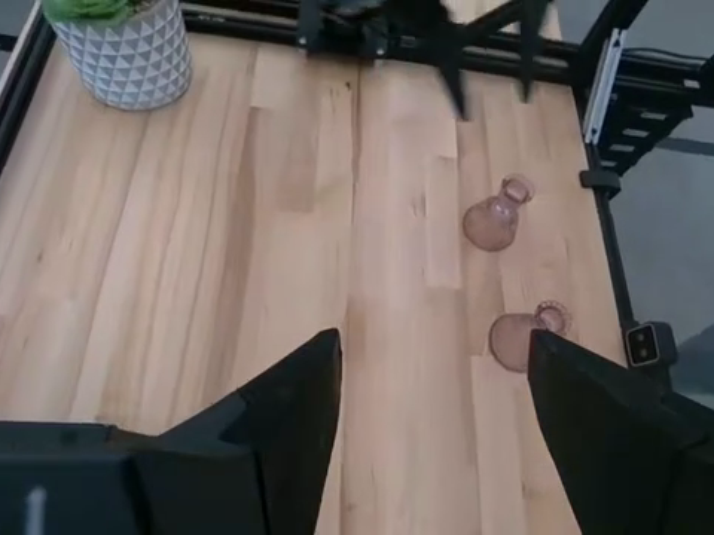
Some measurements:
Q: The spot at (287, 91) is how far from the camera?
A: 65.4 cm
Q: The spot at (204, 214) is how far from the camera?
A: 56.5 cm
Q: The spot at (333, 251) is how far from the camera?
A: 56.4 cm
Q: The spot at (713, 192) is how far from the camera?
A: 178.1 cm
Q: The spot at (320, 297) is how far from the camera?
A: 53.8 cm
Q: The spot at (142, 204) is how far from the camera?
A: 56.2 cm
